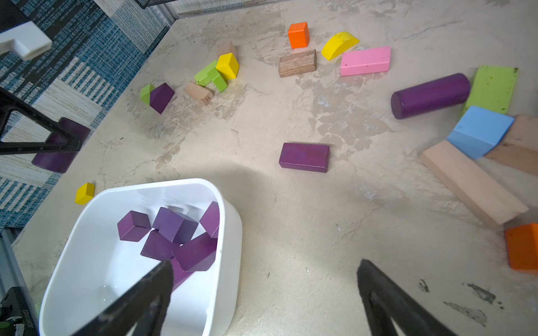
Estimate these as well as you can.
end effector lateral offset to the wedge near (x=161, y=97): 229 millimeters to the left
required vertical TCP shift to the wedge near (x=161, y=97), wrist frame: 30 millimeters up
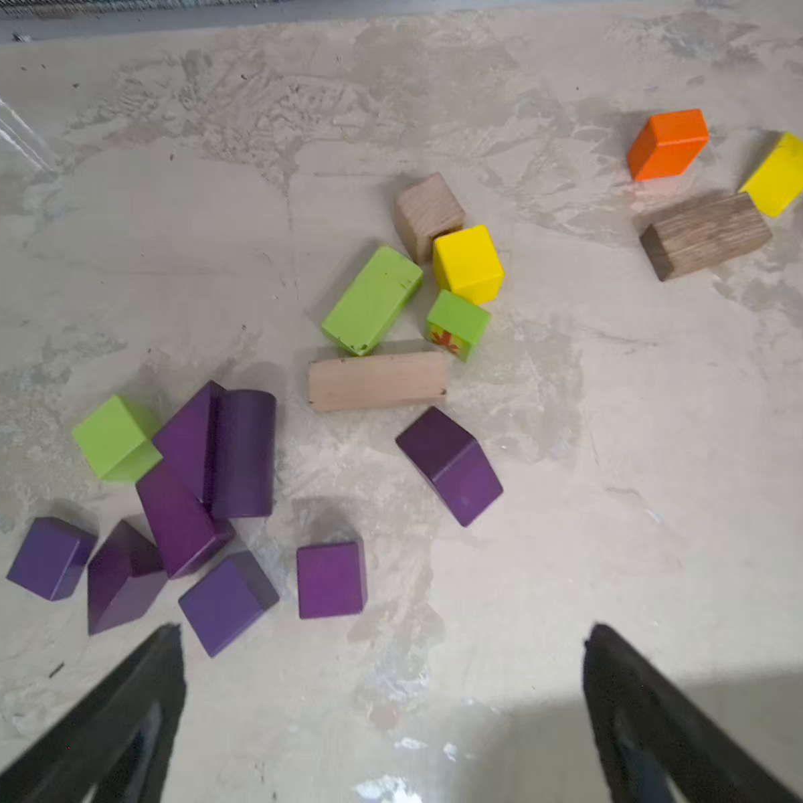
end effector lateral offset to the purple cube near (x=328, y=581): 26 millimeters to the left
